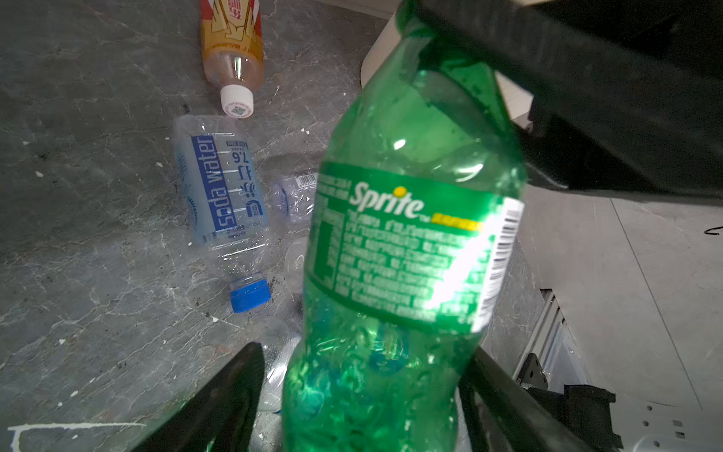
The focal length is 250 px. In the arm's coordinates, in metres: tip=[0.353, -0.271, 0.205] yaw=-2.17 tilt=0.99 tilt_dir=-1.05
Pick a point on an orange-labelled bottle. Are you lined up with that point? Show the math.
Orange-labelled bottle: pixel (229, 17)
Spot straight below the gripper: (248, 339)
Gap right in the picture: about -0.074 m
Gap up in the picture: about 0.278 m
Picture right, in the arm's axes = (cos(yaw), sin(yaw)) = (cos(-2.17), sin(-2.17)) = (-0.564, -0.826)
Picture up, in the arm's axes = (-sin(yaw), cos(yaw)) = (0.826, -0.564)
Move = gap right * picture right + gap up * picture up = -0.074 * (-0.564, -0.826) + 0.278 * (0.826, -0.564) = (0.271, -0.096) m
New position = tip + move = (0.353, -0.271) + (0.271, -0.096) = (0.624, -0.367) m
Distance to move = sqrt(0.271^2 + (-0.096)^2) = 0.288 m
Lined up (within 0.02 m)? 0.288 >= 0.02, so no
